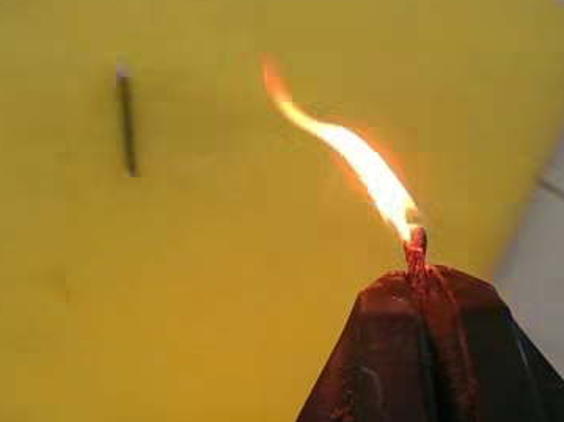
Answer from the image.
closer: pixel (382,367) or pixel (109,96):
Pixel (382,367)
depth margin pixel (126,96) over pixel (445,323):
16 centimetres
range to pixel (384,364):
7 centimetres
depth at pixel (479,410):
6 centimetres
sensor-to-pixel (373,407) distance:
6 centimetres
